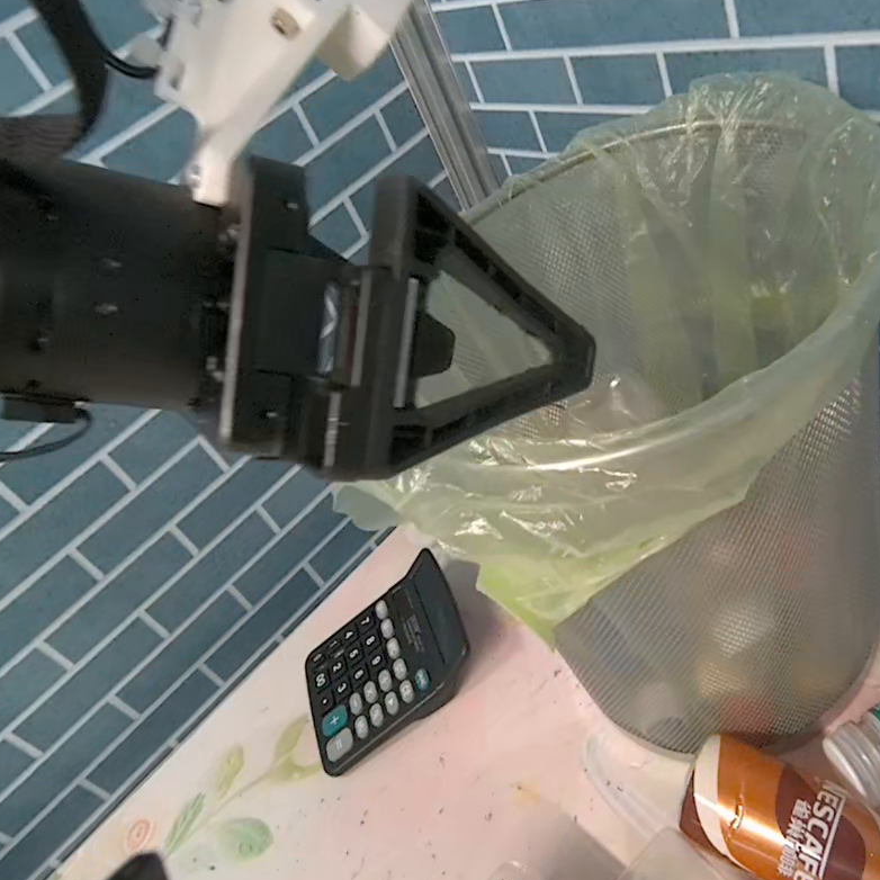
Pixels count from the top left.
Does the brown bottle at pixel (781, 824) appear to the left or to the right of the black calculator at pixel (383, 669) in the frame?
right

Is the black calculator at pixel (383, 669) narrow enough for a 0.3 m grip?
yes

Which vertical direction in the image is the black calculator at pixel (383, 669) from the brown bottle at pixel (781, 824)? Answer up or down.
up

